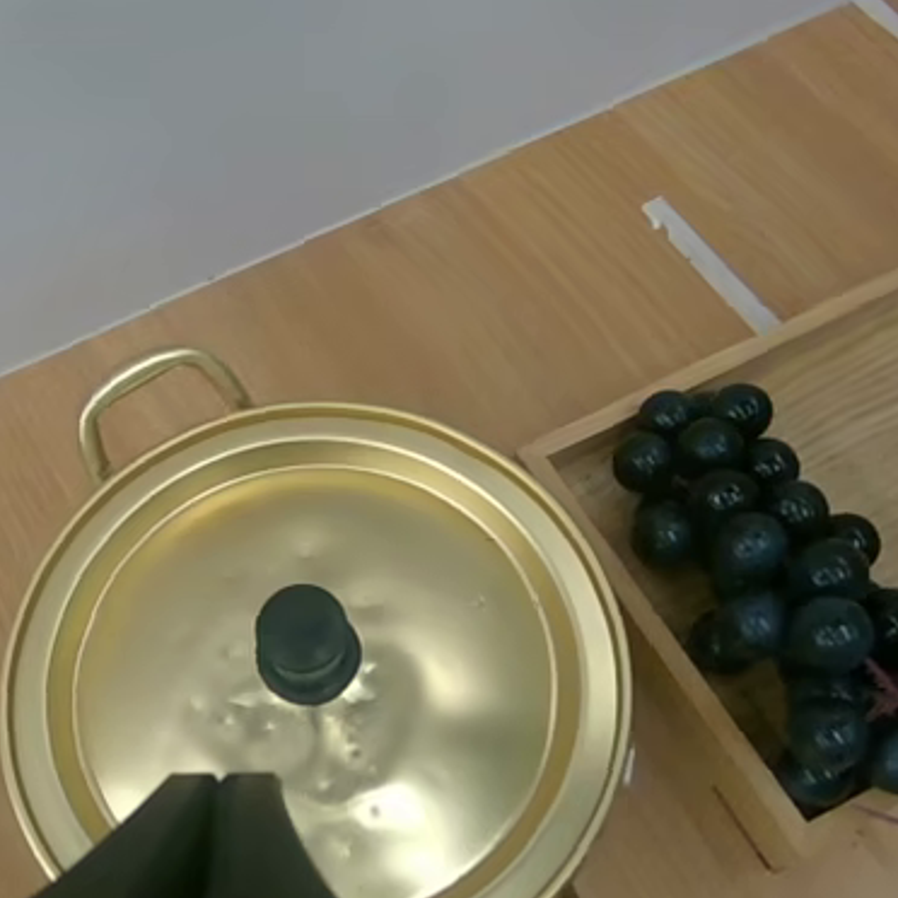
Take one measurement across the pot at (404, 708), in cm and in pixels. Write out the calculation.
Physical size ≈ 17.0 cm
Edges: (33, 585), (621, 774)
Size in the image = √((621 − 33)² + (774 − 585)²) = 618 px
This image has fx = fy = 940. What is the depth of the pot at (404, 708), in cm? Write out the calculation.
Distance = focal length × physical size / size in the image = 940 × 17.0 / 618 = 25.9 cm
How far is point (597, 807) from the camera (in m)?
0.233
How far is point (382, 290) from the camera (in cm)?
40.1
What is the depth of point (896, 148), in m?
0.413
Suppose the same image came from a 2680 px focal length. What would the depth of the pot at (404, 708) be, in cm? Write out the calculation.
Distance = focal length × physical size / size in the image = 2680 × 17.0 / 618 = 73.7 cm
